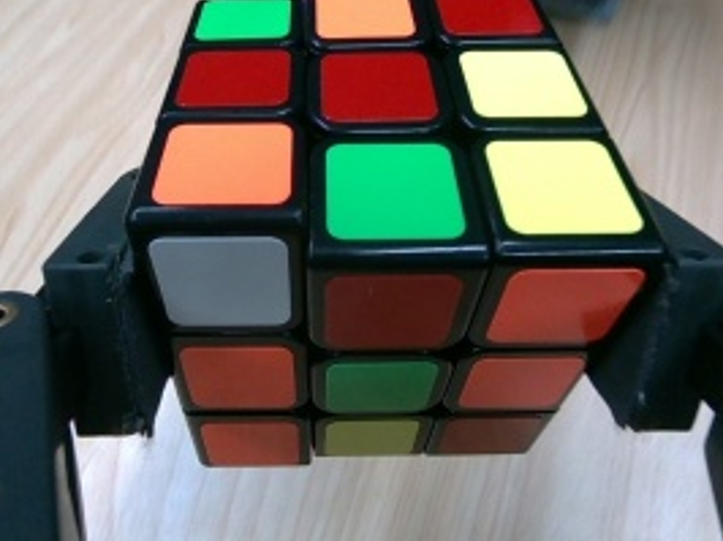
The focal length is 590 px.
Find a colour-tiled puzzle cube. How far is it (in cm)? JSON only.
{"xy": [395, 240], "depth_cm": 7.3}
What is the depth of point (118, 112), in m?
0.281
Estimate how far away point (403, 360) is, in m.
0.088
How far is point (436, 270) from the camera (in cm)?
7.3
